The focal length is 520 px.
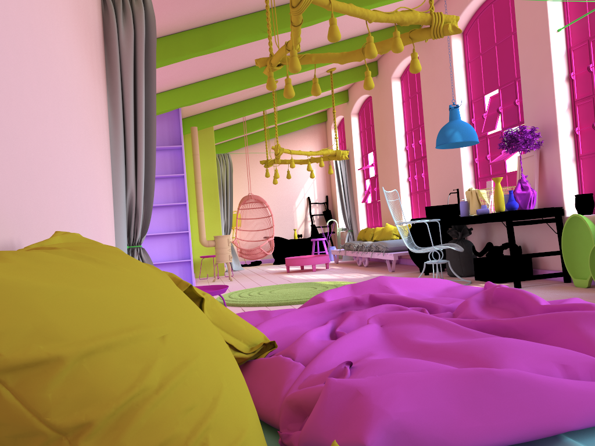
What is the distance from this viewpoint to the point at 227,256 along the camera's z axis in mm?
9230

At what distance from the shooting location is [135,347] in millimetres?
884

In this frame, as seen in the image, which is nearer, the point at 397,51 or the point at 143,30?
the point at 143,30

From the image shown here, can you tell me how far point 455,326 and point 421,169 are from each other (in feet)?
26.1

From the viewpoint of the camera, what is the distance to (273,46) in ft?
24.1

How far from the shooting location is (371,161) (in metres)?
12.5

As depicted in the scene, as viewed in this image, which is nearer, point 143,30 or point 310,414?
point 310,414

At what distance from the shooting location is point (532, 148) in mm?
5679

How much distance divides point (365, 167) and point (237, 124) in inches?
122

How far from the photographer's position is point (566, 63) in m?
5.61

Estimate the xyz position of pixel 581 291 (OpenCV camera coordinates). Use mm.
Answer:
(2657, 589, 4824)

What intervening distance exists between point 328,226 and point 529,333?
12713mm

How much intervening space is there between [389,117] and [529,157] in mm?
4405

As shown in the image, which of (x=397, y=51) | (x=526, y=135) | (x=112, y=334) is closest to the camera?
(x=112, y=334)

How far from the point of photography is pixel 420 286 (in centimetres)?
270

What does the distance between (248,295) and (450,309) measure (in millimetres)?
4263

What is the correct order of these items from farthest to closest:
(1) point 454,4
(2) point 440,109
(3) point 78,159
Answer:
(2) point 440,109 → (1) point 454,4 → (3) point 78,159

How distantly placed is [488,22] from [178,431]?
746cm

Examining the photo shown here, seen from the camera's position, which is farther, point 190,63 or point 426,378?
point 190,63

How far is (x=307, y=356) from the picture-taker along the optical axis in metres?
1.57

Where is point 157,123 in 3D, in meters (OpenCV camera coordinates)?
(-2.35, -1.76, 8.62)

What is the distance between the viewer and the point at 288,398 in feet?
4.30

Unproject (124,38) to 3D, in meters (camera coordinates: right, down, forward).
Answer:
(-1.32, -1.45, 3.93)
